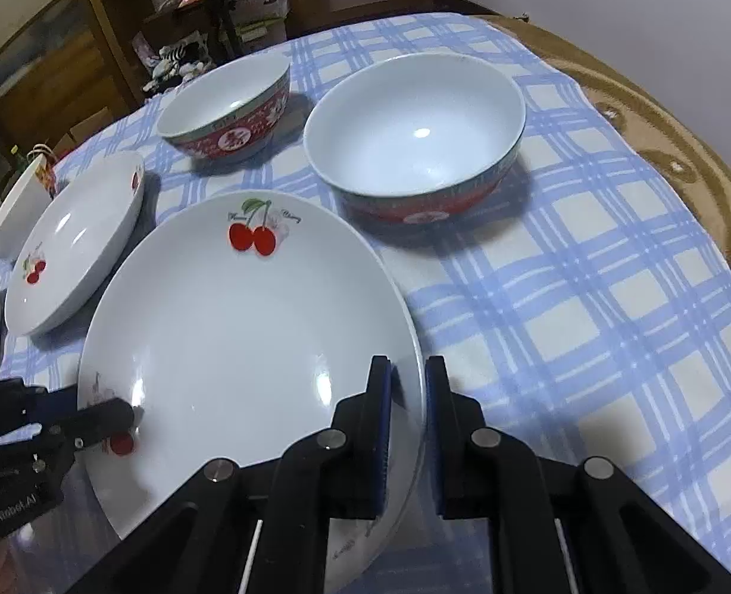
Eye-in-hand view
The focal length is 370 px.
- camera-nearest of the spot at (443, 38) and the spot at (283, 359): spot at (283, 359)
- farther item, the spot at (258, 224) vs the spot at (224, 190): spot at (224, 190)
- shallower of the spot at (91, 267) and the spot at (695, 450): spot at (695, 450)
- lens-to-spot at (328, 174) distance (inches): 7
